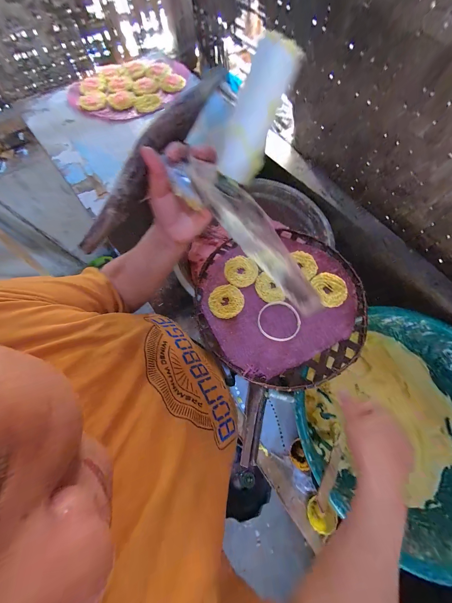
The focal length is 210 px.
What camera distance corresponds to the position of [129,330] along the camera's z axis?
277 mm

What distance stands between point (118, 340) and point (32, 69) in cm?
117.1

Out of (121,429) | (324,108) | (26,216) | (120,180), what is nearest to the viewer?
(121,429)

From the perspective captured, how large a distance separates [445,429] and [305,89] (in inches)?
38.93

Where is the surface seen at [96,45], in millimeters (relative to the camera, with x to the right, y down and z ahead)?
(-480, -946, 772)

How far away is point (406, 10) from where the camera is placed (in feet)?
1.248

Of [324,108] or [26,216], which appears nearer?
[324,108]

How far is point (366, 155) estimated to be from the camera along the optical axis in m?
0.584

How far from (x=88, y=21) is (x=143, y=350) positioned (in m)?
1.282

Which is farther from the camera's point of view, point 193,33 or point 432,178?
point 193,33

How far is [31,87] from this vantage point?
2.597ft

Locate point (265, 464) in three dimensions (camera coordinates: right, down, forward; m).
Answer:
(0.096, 0.402, 0.514)

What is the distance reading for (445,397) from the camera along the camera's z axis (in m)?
0.513

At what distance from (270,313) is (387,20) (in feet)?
2.032

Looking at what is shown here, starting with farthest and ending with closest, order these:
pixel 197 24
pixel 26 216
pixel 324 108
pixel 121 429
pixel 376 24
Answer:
pixel 26 216
pixel 197 24
pixel 324 108
pixel 376 24
pixel 121 429

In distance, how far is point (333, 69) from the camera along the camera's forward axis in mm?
528

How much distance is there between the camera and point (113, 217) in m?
0.242

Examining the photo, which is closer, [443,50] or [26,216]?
[443,50]

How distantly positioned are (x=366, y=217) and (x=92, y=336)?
0.816m

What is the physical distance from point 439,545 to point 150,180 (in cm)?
71.4

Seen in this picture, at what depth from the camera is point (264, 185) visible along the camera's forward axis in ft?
1.983

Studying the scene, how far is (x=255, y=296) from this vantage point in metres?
0.485

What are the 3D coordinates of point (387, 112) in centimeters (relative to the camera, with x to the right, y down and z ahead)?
(37.8, -44.2, 48.9)
